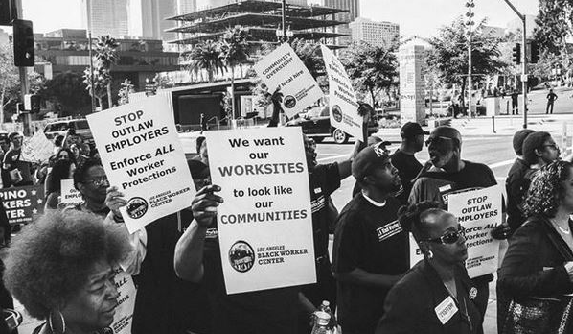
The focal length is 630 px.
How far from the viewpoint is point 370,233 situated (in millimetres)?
3520

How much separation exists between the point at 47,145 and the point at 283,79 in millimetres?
5620

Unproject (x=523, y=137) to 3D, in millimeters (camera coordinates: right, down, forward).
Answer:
(2084, -259, 5625)

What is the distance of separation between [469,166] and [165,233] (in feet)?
8.23

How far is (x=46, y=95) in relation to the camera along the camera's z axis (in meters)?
75.7

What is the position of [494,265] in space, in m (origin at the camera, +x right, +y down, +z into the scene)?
(1.37, 0.64, 4.24)

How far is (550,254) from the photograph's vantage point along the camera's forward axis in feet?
10.8

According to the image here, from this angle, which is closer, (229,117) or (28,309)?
(28,309)

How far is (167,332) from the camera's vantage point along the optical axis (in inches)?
137

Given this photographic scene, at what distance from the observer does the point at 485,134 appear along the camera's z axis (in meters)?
26.4

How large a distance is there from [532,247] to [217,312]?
1.66 metres

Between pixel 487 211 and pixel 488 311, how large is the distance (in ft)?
6.16

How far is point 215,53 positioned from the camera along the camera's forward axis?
217 ft

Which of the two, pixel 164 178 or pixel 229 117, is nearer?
pixel 164 178

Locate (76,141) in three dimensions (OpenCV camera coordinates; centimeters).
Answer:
(-336, -40, 995)

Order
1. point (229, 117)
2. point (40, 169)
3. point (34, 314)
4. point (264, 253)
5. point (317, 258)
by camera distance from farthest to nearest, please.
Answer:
1. point (229, 117)
2. point (40, 169)
3. point (317, 258)
4. point (264, 253)
5. point (34, 314)

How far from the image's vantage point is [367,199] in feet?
12.0

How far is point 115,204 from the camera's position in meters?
3.50

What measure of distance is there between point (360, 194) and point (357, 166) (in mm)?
166

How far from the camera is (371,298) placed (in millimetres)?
3494

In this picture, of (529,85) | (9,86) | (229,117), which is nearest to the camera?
(529,85)

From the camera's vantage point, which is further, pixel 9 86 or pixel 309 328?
pixel 9 86

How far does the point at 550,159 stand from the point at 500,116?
35.0 metres
